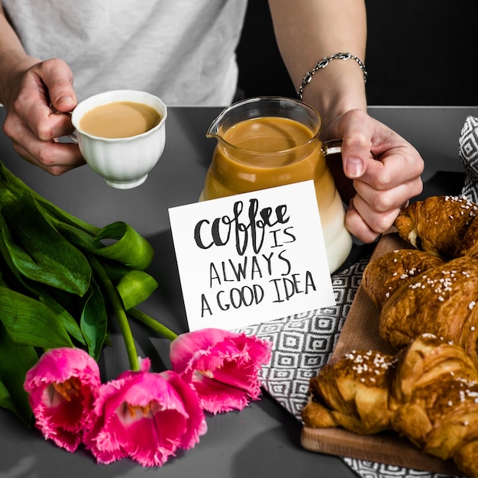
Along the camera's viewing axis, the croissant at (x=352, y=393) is 75.6 centimeters out.
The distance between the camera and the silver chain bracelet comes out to 108.1 centimeters.
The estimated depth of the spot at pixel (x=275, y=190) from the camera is 88.2 centimeters.
